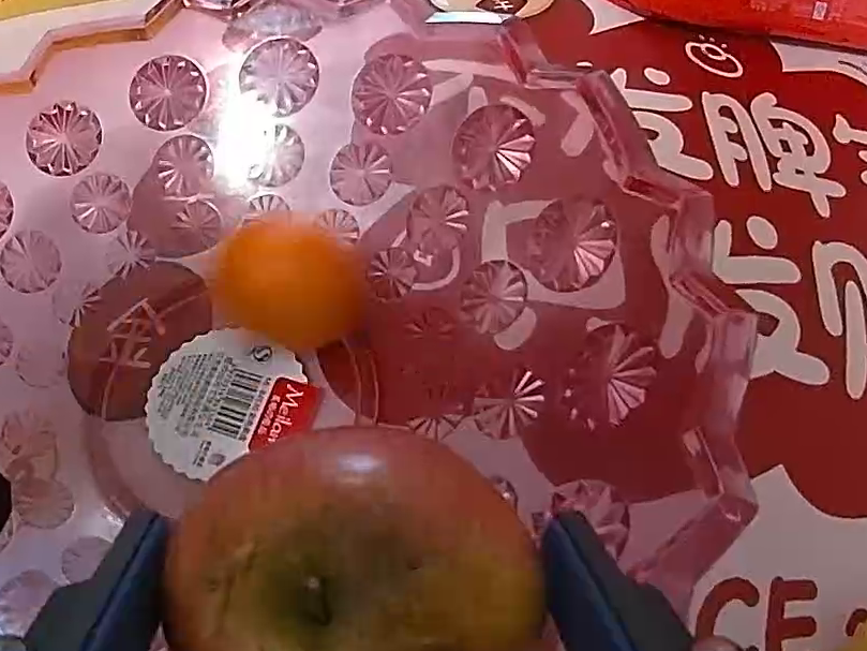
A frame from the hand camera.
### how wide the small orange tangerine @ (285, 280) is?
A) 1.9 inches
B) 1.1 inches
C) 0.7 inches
A

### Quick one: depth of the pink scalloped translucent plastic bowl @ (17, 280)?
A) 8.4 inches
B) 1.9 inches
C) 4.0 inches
A

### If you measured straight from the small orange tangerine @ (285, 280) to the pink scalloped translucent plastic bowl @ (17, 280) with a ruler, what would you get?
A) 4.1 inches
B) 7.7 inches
A

